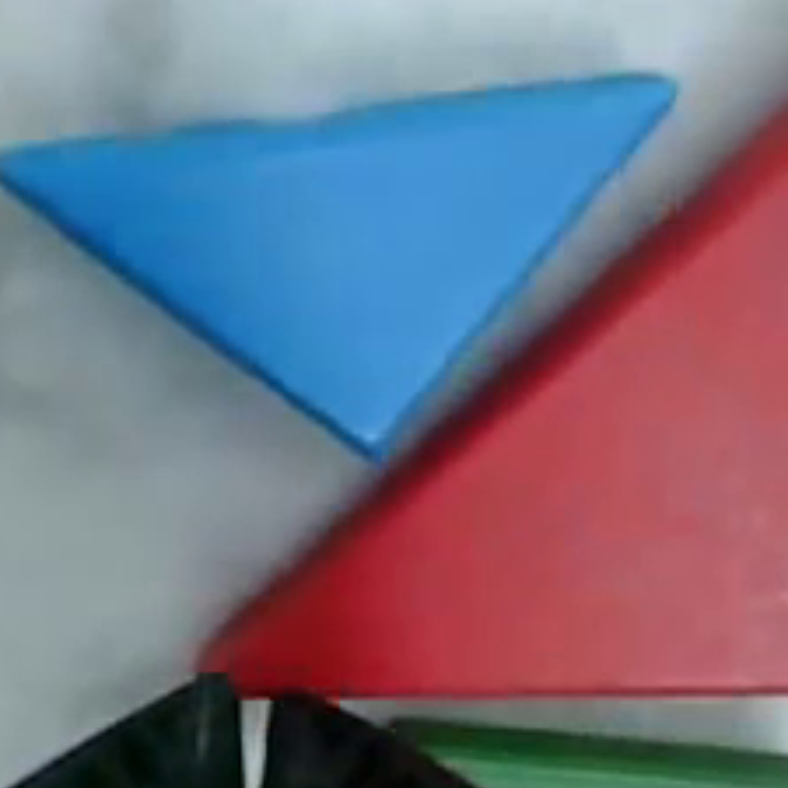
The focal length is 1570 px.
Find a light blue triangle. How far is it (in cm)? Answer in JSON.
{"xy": [341, 250], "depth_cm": 11.0}
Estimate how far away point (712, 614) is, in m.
0.122
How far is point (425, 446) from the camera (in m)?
0.123
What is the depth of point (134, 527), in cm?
12.5
